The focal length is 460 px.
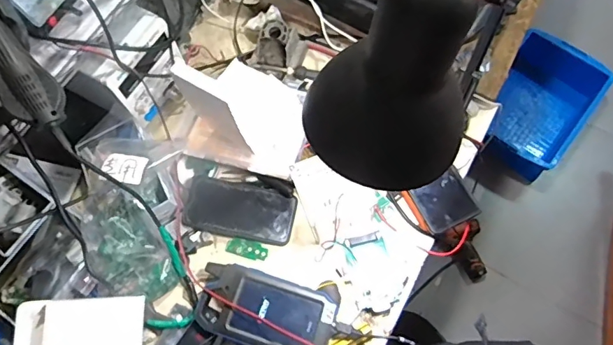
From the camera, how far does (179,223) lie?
68.6 centimetres

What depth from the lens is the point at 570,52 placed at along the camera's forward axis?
1.399 metres

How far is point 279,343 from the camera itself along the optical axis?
1.984 feet

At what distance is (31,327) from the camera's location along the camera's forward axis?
60.6 centimetres

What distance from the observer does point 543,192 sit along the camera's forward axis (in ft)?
4.662

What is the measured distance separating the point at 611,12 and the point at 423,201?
1.609 meters

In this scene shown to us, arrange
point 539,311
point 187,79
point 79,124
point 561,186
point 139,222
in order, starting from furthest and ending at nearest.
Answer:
point 561,186
point 539,311
point 79,124
point 139,222
point 187,79

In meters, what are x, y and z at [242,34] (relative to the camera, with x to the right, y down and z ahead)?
(-0.110, -0.242, 0.804)

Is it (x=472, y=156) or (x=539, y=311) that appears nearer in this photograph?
(x=472, y=156)

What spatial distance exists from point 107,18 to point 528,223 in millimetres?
1272

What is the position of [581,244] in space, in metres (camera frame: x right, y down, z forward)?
(0.829, 0.216, 1.352)

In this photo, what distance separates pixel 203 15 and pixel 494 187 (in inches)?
40.15

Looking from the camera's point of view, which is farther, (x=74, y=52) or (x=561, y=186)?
(x=561, y=186)

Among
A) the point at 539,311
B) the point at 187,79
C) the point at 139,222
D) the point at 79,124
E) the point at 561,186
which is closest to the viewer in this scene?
the point at 187,79

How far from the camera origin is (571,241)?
1.360 m

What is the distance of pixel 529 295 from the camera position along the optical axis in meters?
1.305

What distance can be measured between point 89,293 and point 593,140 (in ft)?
4.889

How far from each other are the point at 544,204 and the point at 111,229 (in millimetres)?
1258

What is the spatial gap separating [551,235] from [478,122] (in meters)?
0.853

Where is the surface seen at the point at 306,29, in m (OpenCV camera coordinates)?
(0.001, -0.253, 0.803)

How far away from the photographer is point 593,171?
1437 millimetres

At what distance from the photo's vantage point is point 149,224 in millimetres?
655

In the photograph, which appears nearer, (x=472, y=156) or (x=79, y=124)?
(x=472, y=156)
